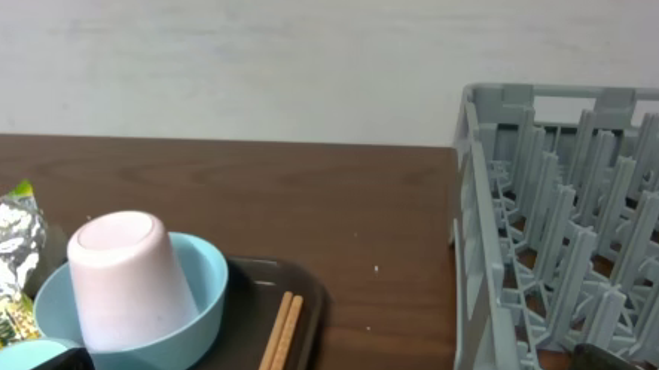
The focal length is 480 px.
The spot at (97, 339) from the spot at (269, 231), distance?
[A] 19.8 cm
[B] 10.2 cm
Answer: A
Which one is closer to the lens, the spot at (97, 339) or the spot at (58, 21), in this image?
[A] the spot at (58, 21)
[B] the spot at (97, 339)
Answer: B
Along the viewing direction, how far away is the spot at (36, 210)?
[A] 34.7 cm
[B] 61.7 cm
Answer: A
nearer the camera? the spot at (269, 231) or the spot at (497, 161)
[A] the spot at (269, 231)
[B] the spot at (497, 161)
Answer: A
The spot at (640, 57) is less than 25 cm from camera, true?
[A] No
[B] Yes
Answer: A
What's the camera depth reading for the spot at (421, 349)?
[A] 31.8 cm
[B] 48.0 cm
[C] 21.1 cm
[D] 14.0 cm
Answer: A
